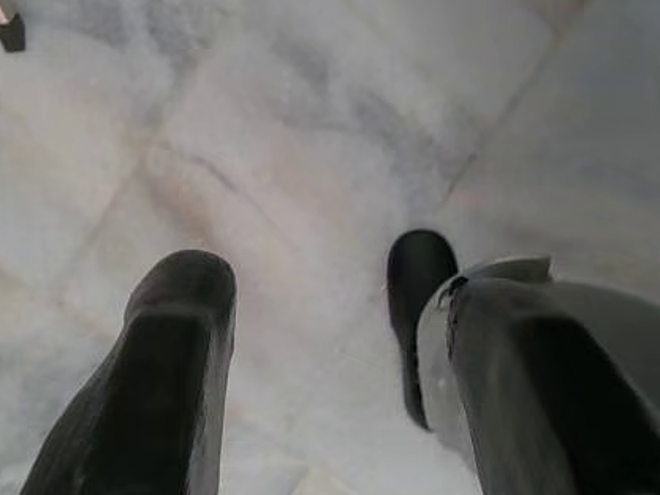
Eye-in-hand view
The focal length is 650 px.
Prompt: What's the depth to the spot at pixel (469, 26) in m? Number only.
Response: 0.641

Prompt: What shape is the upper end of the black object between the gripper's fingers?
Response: Rounded, like an oval

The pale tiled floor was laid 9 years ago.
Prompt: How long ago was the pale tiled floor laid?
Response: 9 years ago

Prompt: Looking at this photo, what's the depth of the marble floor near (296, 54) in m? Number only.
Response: 0.642

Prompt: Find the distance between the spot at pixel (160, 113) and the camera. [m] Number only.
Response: 0.649

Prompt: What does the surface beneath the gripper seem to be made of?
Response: It seems to be made of polished stone, such as marble.

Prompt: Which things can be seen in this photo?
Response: There are two dark gripper fingers, a black object with a rounded end, a pale grey curved object, a small dark object in the top-left corner, and a pale tiled floor.

